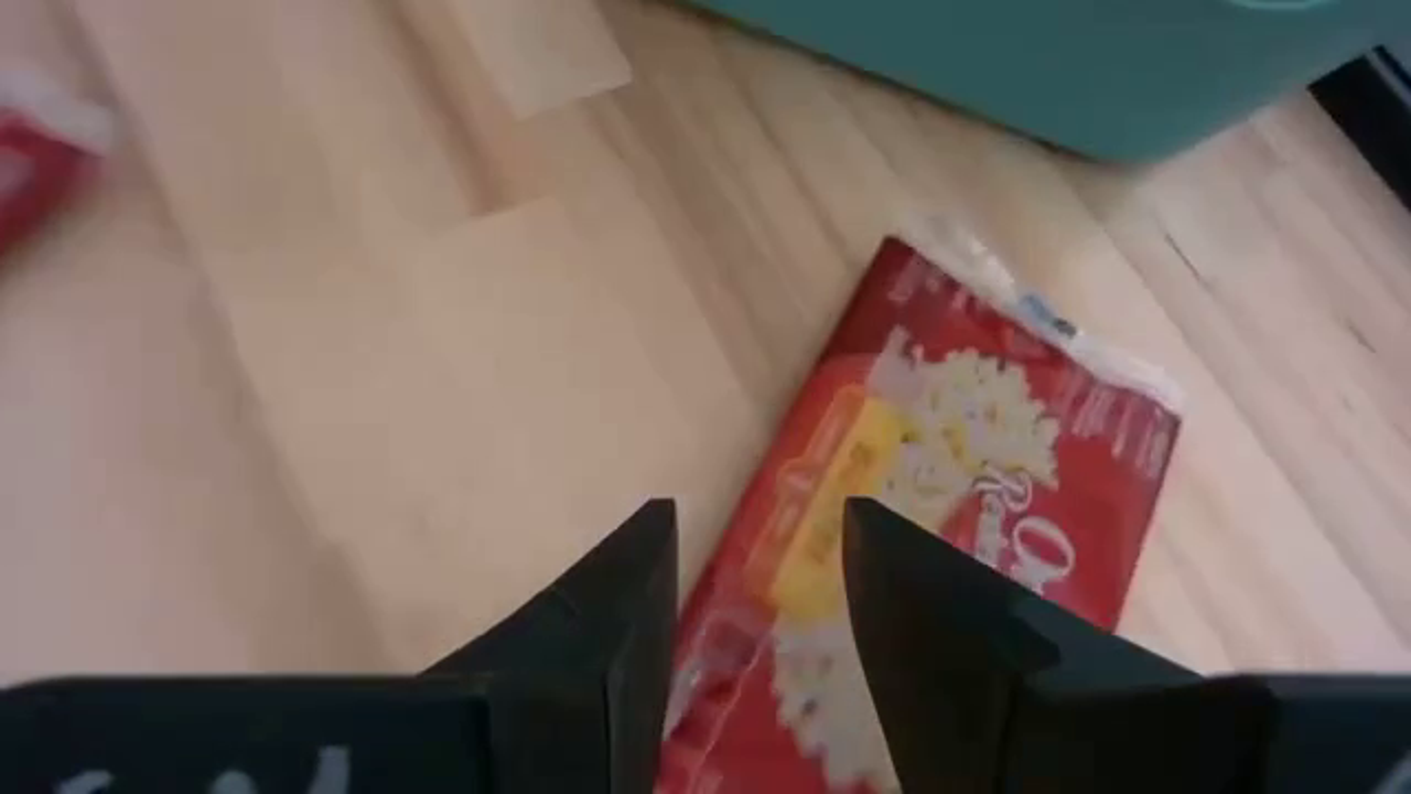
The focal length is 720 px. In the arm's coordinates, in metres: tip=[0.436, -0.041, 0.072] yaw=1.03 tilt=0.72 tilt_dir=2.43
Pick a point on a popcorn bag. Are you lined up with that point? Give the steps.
Popcorn bag: pixel (973, 415)
Spot straight below the gripper: (700, 574)
Gap right in the picture ≈ 0.077 m
Gap up in the picture ≈ 0.046 m
Picture right, in the arm's axes = (cos(yaw), sin(yaw)) = (cos(1.03), sin(1.03)) = (0.515, 0.857)
Picture up, in the arm's axes = (-sin(yaw), cos(yaw)) = (-0.857, 0.515)
Move = gap right · picture right + gap up · picture up = 0.077 · (0.515, 0.857) + 0.046 · (-0.857, 0.515) = (0.000, 0.090) m
New position = tip + move = (0.436, -0.041) + (0.000, 0.090) = (0.436, 0.049) m
Distance to move = √(0.000² + 0.090²) = 0.090 m
Lined up (within 0.02 m)? 0.090 ≥ 0.02, so no
